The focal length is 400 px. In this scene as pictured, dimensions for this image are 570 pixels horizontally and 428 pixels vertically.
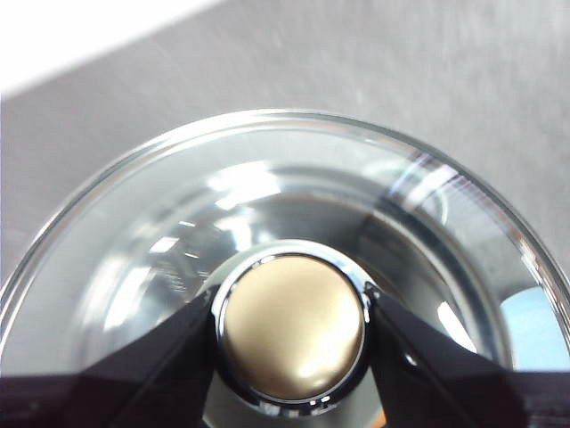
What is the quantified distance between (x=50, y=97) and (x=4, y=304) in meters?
0.48

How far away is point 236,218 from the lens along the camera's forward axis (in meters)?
0.17

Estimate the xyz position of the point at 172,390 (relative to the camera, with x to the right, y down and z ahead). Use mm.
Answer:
(-25, 37, 87)

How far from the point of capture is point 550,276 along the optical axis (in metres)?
0.15

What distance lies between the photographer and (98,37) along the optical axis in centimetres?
54.3

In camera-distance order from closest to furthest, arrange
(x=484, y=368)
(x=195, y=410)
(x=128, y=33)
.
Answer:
(x=484, y=368), (x=195, y=410), (x=128, y=33)

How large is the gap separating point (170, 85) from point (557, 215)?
491mm

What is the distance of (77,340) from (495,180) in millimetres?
451

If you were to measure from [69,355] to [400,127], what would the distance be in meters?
0.45

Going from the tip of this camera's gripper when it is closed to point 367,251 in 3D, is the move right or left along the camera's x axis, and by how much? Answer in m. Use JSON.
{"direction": "right", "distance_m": 0.032}

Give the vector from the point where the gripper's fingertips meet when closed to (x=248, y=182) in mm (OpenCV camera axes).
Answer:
(-18, -41, 39)

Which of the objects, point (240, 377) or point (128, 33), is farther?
point (128, 33)

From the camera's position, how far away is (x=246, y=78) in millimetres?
550

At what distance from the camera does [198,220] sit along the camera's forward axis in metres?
0.17

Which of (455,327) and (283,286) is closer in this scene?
(283,286)

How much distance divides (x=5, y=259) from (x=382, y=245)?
404mm

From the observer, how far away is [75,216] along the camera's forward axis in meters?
0.15

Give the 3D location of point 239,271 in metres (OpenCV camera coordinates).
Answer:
(-0.015, 0.016, 0.111)

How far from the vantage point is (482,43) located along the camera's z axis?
0.60m

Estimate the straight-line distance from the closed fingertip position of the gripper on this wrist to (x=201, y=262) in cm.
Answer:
5.3

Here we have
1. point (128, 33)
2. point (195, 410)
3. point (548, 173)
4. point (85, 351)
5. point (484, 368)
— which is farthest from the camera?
point (128, 33)

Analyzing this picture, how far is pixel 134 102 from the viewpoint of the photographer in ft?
1.71

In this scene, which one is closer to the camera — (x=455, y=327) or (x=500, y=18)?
(x=455, y=327)

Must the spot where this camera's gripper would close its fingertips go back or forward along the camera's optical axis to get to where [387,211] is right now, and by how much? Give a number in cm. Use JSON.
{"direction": "forward", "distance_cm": 3.6}

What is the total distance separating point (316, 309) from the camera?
0.10 m

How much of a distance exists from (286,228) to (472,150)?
393 millimetres

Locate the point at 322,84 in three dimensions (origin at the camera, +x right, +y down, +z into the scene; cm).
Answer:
(4.2, -17.6, 54.6)
